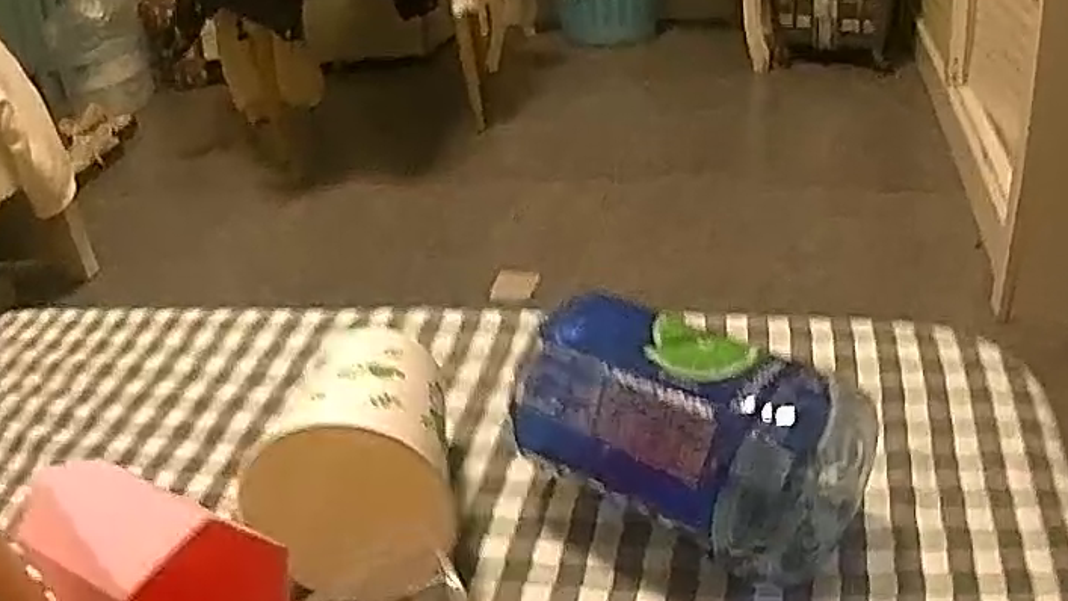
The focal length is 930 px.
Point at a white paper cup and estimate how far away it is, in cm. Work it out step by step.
Pixel: (346, 480)
Opposite edges: (280, 413), (456, 525)
Apparent size = sqrt((456 - 280)^2 + (525 - 413)^2) = 209 px
Real size: about 6.5 cm
Depth = focal length * real size / apparent size = 930 * 6.5 / 209 = 28.9 cm
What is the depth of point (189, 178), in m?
1.96
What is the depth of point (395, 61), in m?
2.38
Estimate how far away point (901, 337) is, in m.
0.40
